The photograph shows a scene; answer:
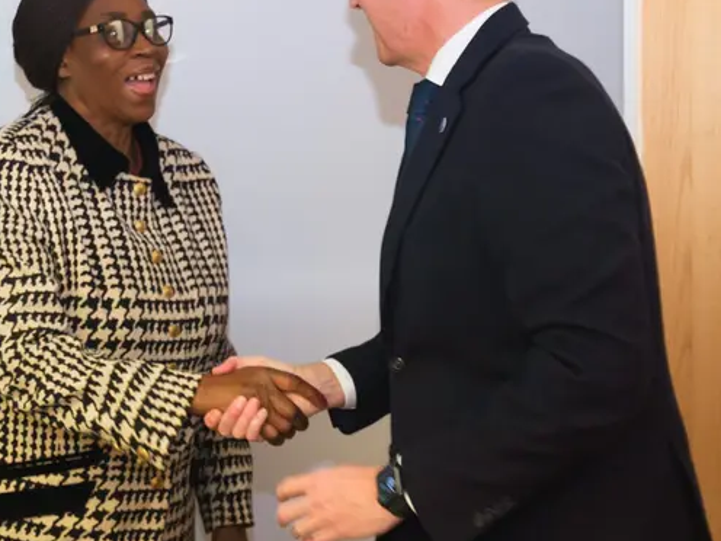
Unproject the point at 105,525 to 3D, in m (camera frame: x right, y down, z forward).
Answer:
(-0.38, 0.38, 1.59)

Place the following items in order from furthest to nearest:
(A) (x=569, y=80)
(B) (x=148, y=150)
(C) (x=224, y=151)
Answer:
1. (C) (x=224, y=151)
2. (B) (x=148, y=150)
3. (A) (x=569, y=80)

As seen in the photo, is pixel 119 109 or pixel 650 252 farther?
pixel 119 109

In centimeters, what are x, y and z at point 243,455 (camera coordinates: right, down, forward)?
(-21, 32, 189)

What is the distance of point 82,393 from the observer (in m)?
1.46

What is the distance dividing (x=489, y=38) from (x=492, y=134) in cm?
16

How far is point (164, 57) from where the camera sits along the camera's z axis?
1796 millimetres

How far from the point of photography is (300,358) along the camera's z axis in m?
2.31

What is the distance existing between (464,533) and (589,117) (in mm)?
474

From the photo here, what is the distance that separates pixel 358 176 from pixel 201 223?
0.62m

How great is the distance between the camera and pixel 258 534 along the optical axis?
2.31 meters

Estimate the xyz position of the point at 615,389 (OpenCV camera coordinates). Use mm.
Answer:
(267, 124, 1173)

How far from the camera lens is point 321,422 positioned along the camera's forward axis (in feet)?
7.71

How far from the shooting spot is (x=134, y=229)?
66.3 inches

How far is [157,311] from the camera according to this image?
1.65 metres

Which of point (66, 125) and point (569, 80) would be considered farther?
point (66, 125)

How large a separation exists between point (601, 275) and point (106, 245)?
0.79 metres

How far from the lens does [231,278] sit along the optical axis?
2.28m

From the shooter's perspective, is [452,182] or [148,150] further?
[148,150]

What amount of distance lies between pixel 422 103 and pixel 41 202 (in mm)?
582

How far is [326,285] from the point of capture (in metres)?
2.35

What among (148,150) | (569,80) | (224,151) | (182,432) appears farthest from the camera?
(224,151)

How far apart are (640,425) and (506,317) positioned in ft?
0.68
